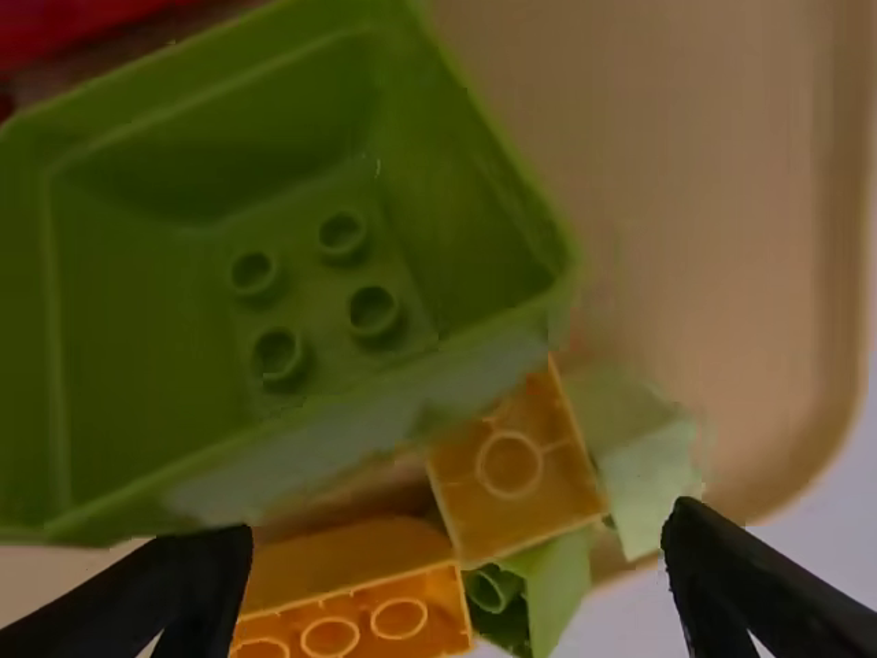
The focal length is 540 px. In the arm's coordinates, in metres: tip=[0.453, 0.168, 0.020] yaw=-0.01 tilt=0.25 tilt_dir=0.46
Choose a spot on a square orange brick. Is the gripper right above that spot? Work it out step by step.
Square orange brick: at (514, 468)
Spot straight below the gripper: (438, 485)
Gap right in the image ≈ 0.016 m
Gap up in the image ≈ 0.002 m
Image right, in the arm's axes = (cos(yaw), sin(yaw)) = (cos(-0.01), sin(-0.01)) = (1.000, -0.010)
Image up, in the arm's axes = (-sin(yaw), cos(yaw)) = (0.010, 1.000)
Move = gap right · image right + gap up · image up = 0.016 · (1.000, -0.010) + 0.002 · (0.010, 1.000) = (0.016, 0.002) m
Target = tip + move = (0.453, 0.168) + (0.016, 0.002) = (0.469, 0.170) m
Length of the move = √(0.016² + 0.002²) = 0.016 m
Lined up (within 0.02 m)? 0.016 < 0.02, so yes
